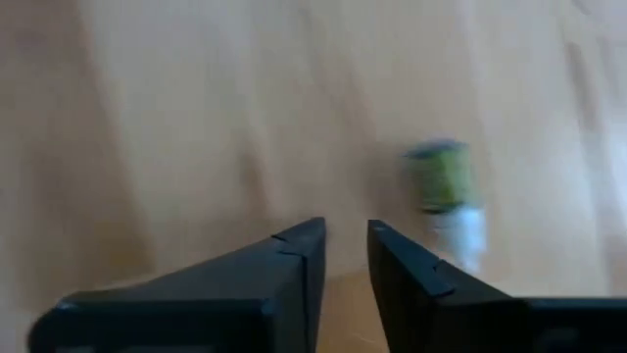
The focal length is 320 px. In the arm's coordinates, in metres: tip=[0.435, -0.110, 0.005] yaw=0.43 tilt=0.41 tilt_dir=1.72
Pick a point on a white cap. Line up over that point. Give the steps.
White cap: pixel (465, 237)
Spot straight below the gripper: (344, 228)
Error right in the image: about 0.048 m
Error up in the image: about -0.004 m
Image right, in the arm's axes = (cos(yaw), sin(yaw)) = (cos(0.43), sin(0.43)) = (0.909, 0.417)
Image up, in the arm's axes = (-sin(yaw), cos(yaw)) = (-0.417, 0.909)
Move = error right * image right + error up * image up = 0.048 * (0.909, 0.417) + (-0.004) * (-0.417, 0.909) = (0.045, 0.016) m
Goal = tip + move = (0.435, -0.110) + (0.045, 0.016) = (0.480, -0.094) m
Length of the move = sqrt(0.045^2 + 0.016^2) = 0.048 m
Already lined up (within 0.02 m)? 0.048 >= 0.02, so no
